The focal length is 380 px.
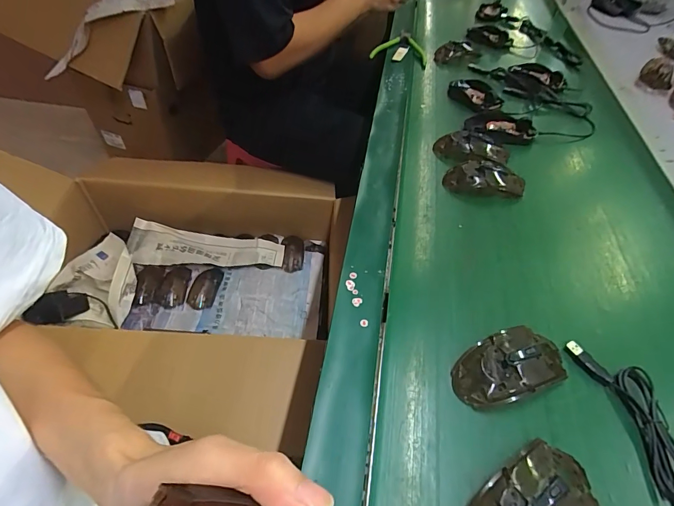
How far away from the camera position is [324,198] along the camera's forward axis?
2.907 ft

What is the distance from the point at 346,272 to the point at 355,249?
0.04 metres

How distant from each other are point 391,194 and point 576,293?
0.813 feet

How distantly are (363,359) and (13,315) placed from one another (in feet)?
0.96

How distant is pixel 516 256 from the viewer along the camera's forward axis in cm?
45.6

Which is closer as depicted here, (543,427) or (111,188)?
(543,427)

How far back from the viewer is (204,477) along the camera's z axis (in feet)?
0.56

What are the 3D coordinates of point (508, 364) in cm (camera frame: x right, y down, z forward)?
(15.1, 9.8, 33.5)

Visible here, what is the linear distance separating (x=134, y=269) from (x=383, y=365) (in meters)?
0.70

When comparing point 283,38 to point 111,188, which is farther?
point 111,188

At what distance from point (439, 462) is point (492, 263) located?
0.23m

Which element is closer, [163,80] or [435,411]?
[435,411]

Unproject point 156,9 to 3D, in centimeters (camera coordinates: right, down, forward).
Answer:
(-55.6, -75.0, 116.9)

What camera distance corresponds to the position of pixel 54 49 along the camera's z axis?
118.2 centimetres

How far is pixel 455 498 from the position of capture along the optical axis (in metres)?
0.29

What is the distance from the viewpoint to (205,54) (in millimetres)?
1199

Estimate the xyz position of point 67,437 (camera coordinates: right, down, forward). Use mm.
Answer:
(-165, 112, 232)

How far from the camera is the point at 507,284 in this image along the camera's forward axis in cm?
43.0

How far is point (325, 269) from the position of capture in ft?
3.03

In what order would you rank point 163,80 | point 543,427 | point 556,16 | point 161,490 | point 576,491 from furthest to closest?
1. point 163,80
2. point 556,16
3. point 543,427
4. point 576,491
5. point 161,490

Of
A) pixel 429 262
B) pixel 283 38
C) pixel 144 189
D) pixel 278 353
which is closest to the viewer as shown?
pixel 429 262

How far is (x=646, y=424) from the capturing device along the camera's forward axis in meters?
0.33

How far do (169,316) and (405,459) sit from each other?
680 millimetres
